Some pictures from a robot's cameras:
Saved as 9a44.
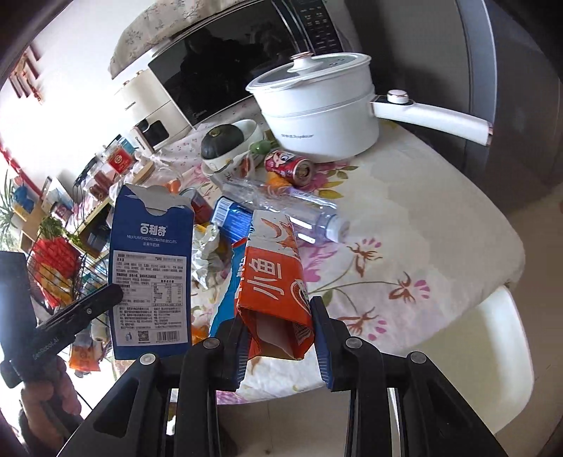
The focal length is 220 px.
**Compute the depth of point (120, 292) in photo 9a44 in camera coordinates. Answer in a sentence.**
The depth is 0.156 m.

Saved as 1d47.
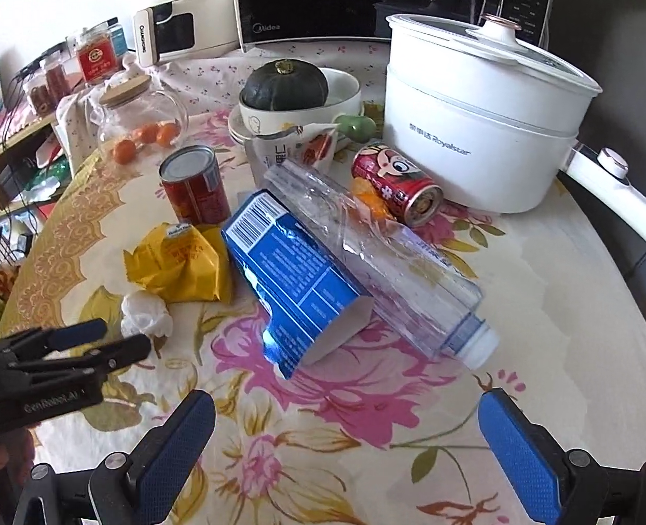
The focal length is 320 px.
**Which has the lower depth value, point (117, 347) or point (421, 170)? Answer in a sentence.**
The nearer one is point (117, 347).

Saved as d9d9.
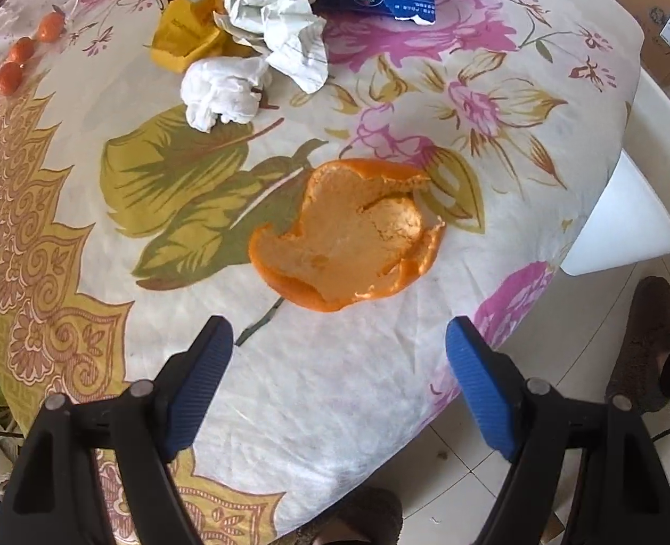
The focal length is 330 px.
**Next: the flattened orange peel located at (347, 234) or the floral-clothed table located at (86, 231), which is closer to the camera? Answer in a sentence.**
Pretty sure it's the flattened orange peel.

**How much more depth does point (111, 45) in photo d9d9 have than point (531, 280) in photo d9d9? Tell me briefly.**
Looks like 0.043 m.

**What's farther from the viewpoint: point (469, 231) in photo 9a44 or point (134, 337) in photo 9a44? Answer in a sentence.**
Point (469, 231) in photo 9a44 is further.

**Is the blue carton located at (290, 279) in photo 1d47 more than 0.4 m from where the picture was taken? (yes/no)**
no

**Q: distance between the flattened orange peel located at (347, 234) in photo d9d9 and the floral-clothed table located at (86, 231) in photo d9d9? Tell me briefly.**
approx 0.160 m

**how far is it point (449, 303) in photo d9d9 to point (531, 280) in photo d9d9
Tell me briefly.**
Estimated: 0.051 m.

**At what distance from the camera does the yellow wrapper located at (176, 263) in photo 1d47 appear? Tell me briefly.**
Roughly 0.257 m from the viewpoint.

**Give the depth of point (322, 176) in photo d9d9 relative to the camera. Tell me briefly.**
Somewhere near 0.130 m.

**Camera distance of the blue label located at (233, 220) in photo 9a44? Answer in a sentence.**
The camera is 0.312 m from the blue label located at (233, 220) in photo 9a44.

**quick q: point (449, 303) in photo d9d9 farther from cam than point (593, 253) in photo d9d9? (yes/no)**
no

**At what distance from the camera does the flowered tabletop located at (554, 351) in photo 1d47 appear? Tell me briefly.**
Somewhere near 0.208 m.

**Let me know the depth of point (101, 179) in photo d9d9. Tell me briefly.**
0.165 m or so.

